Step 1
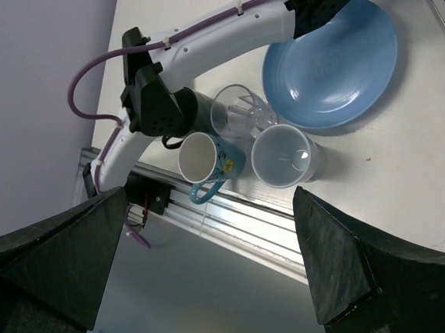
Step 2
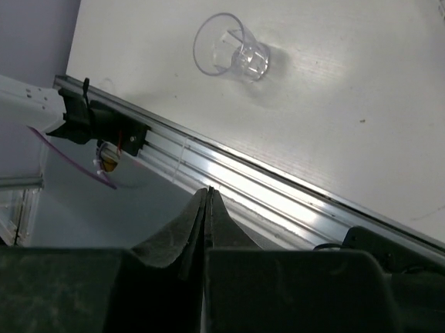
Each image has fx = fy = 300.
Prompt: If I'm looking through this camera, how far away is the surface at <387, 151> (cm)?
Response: Approximately 36.8 centimetres.

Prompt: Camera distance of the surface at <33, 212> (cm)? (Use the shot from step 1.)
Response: Approximately 81.8 centimetres.

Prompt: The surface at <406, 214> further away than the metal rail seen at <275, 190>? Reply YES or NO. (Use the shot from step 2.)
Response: NO.

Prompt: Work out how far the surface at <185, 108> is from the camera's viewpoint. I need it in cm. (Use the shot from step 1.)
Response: Approximately 56.0 centimetres.

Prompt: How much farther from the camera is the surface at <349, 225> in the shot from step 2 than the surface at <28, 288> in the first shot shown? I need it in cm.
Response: 31.9 centimetres.

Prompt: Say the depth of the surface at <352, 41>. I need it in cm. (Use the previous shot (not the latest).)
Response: Approximately 43.9 centimetres.

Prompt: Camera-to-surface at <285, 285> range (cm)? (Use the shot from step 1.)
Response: Approximately 48.4 centimetres.

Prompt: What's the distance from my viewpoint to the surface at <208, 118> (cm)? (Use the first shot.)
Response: Approximately 51.9 centimetres.

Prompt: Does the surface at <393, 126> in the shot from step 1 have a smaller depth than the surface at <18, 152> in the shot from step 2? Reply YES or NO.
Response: YES.

